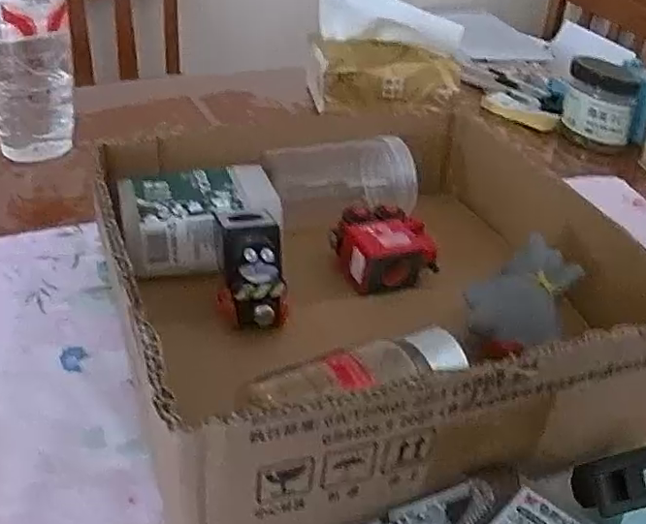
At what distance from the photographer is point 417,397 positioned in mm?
237

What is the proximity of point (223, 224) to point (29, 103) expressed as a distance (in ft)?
0.874

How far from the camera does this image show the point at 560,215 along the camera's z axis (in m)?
0.400

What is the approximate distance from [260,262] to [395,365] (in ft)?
0.282

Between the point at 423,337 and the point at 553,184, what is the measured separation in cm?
16.4

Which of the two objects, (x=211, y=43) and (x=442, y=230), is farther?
(x=211, y=43)

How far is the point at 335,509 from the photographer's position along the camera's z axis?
256 mm

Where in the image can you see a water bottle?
(28, 31)

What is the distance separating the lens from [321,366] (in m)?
0.267

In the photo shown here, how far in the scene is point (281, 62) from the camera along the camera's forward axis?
1.452 metres

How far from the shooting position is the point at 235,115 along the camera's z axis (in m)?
0.634

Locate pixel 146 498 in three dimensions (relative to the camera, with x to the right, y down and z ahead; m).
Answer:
(-0.069, 0.095, 0.272)

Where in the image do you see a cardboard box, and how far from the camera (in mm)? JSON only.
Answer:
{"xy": [429, 428], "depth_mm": 250}

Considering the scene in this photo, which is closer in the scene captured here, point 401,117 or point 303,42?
point 401,117

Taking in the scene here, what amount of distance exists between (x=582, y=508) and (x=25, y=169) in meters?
0.449

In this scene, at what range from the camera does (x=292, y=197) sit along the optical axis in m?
0.417

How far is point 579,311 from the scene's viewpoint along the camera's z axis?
389 mm

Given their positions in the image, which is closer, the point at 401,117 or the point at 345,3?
the point at 401,117

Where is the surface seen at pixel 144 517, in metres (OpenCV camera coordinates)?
(-0.068, 0.100, 0.263)
